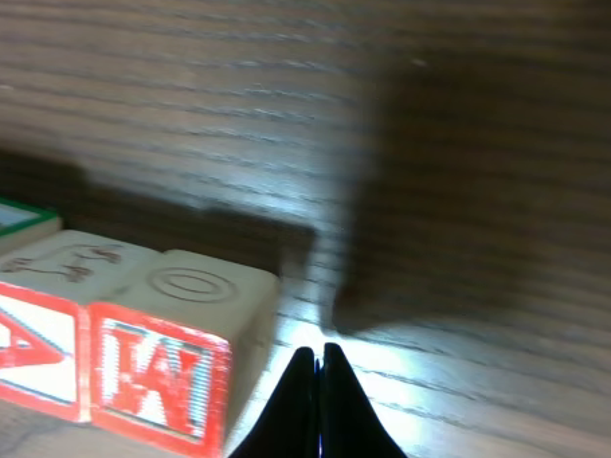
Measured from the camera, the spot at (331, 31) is 3.4 inches away.
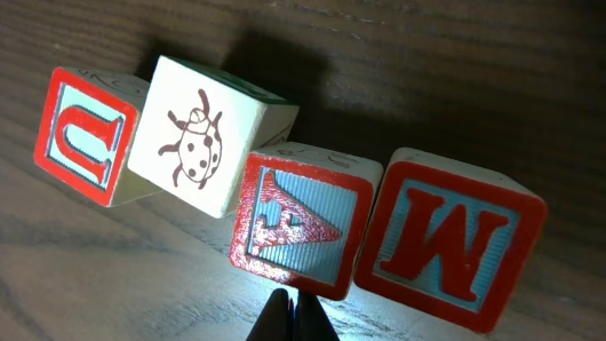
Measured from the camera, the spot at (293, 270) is 3.3 inches away.
